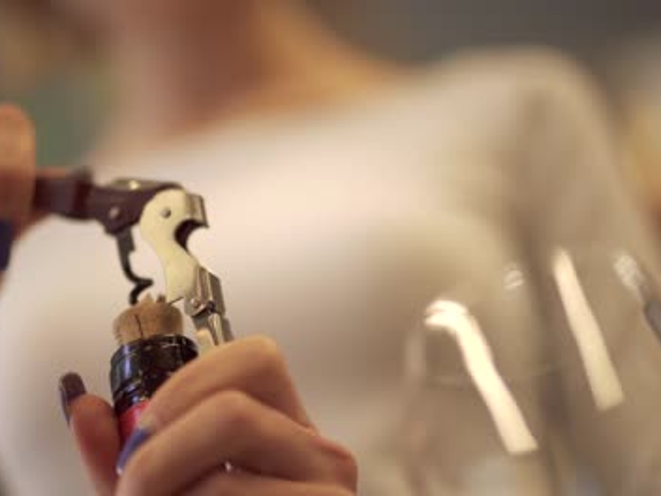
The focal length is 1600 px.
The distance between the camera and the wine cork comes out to 20.8 inches.
